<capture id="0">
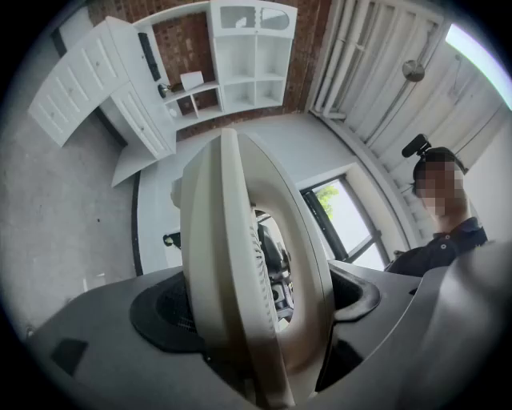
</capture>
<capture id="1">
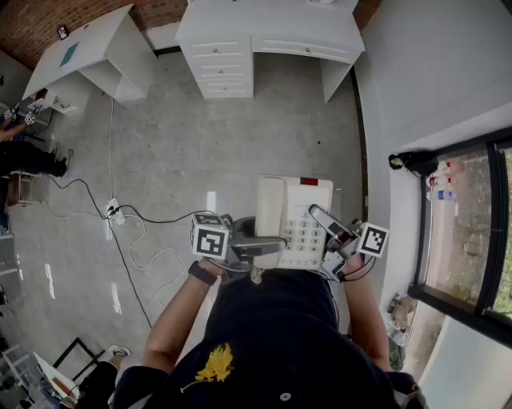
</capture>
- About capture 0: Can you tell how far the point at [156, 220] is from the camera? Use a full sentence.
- The range from the camera to the point at [156, 220] is 0.96 m.
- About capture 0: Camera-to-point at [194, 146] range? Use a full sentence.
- From the lens, the point at [194, 146] is about 1.30 m away.
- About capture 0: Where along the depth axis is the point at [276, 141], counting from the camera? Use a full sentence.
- Looking through the camera, the point at [276, 141] is about 1.35 m away.
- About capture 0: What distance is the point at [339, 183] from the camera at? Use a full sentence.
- The distance from the camera to the point at [339, 183] is 1.50 m.
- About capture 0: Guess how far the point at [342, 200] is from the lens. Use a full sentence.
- The estimated depth of the point at [342, 200] from the camera is 1.41 m.
